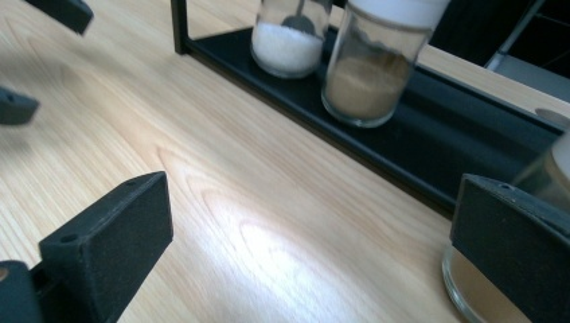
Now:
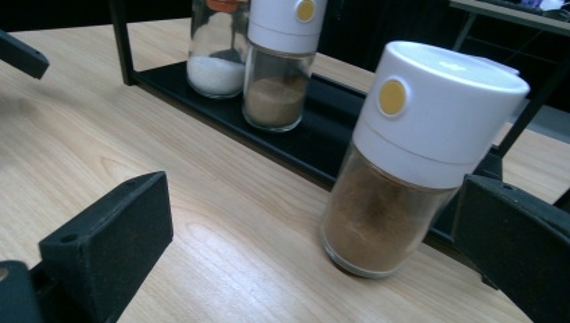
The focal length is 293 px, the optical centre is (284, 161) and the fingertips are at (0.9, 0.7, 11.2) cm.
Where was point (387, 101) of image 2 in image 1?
out of view
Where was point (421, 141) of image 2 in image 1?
out of view
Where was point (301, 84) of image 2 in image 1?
[403, 68]
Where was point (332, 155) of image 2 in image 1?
[441, 164]
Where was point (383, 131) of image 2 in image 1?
out of view
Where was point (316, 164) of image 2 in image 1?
[420, 175]
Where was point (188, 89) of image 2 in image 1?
[252, 64]
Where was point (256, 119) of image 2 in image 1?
[339, 108]
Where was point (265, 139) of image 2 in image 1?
[352, 135]
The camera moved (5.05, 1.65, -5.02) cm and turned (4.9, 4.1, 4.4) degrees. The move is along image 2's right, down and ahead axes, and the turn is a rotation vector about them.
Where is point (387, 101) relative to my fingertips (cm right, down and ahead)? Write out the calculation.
In image 1: out of view, so can't triangulate
Depth ≈ 12.4 cm
Right of the camera = (x − centre x) × depth ÷ focal length = (387 − 284) × 12.4 ÷ 293 = 4.4 cm
Down from the camera = (y − centre y) × depth ÷ focal length = (101 − 161) × 12.4 ÷ 293 = -2.5 cm
From the fingertips = (right, down, depth) − fingertips = (4.4, -2.5, 12.4) − (0.9, 0.7, 11.2) = (3.5, -3.2, 1.2) cm
Would closing now pinch that exact spot? no
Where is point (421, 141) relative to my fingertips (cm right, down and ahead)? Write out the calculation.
In image 1: out of view, so can't triangulate
Depth ≈ 12.0 cm
Right of the camera = (x − centre x) × depth ÷ focal length = (421 − 284) × 12.0 ÷ 293 = 5.6 cm
Down from the camera = (y − centre y) × depth ÷ focal length = (141 − 161) × 12.0 ÷ 293 = -0.8 cm
From the fingertips = (right, down, depth) − fingertips = (5.6, -0.8, 12.0) − (0.9, 0.7, 11.2) = (4.7, -1.5, 0.8) cm
Would closing now pinch that exact spot? maybe
